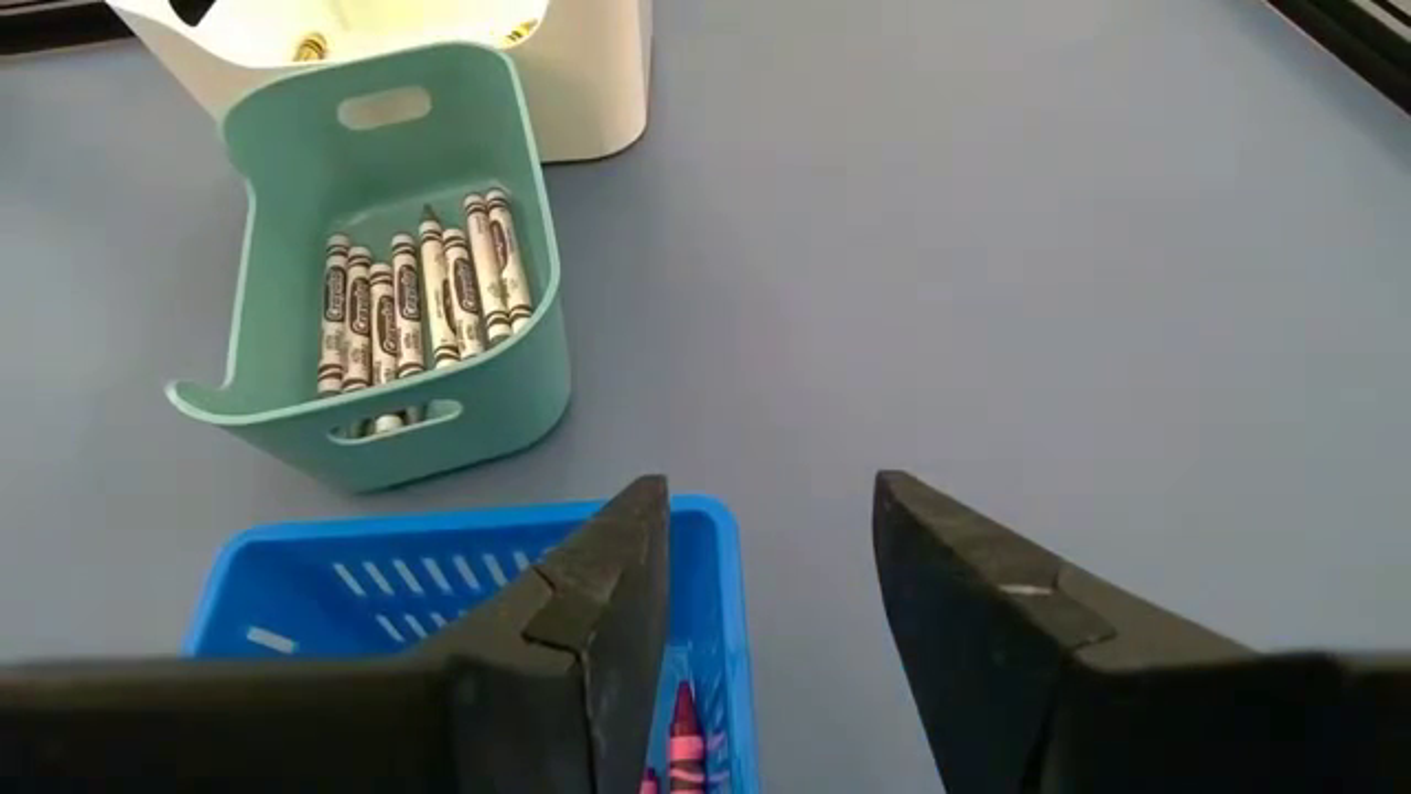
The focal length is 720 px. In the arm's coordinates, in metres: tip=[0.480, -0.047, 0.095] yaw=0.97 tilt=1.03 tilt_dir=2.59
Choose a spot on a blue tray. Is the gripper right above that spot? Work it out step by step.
Blue tray: pixel (334, 596)
Going straight down, the gripper lands at: (772, 692)
Offset right in the picture ≈ -0.103 m
Offset up in the picture ≈ 0.013 m
Picture right, in the arm's axes = (cos(yaw), sin(yaw)) = (cos(0.97), sin(0.97)) = (0.565, 0.825)
Picture up, in the arm's axes = (-sin(yaw), cos(yaw)) = (-0.825, 0.565)
Move = offset right · picture right + offset up · picture up = -0.103 · (0.565, 0.825) + 0.013 · (-0.825, 0.565) = (-0.069, -0.078) m
New position = tip + move = (0.480, -0.047) + (-0.069, -0.078) = (0.411, -0.125) m
Length of the move = √((-0.069)² + (-0.078)²) = 0.104 m
Lined up (within 0.02 m)? 0.104 ≥ 0.02, so no
